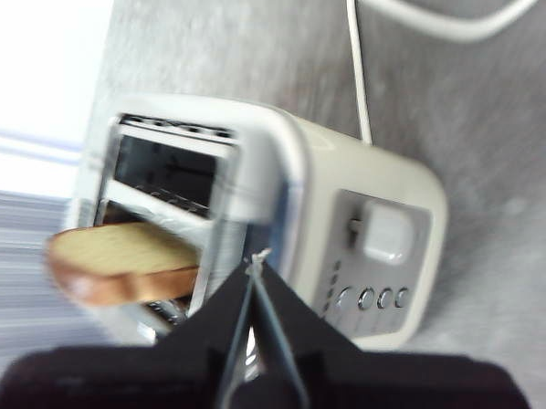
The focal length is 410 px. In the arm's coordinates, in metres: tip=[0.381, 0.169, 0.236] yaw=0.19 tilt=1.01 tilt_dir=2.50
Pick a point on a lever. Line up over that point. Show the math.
Lever: at (388, 231)
Spot straight below the gripper: (501, 296)
Offset right in the picture ≈ -0.001 m
Offset up in the picture ≈ 0.026 m
Picture right, in the arm's axes = (cos(yaw), sin(yaw)) = (cos(0.19), sin(0.19)) = (0.982, 0.189)
Picture up, in the arm's axes = (-sin(yaw), cos(yaw)) = (-0.189, 0.982)
Move = offset right · picture right + offset up · picture up = -0.001 · (0.982, 0.189) + 0.026 · (-0.189, 0.982) = (-0.006, 0.025) m
Goal = tip + move = (0.381, 0.169) + (-0.006, 0.025) = (0.375, 0.194) m
Distance to move = √((-0.006)² + 0.025²) = 0.026 m
Lined up before moving (within 0.02 m)? 0.026 ≥ 0.02, so no
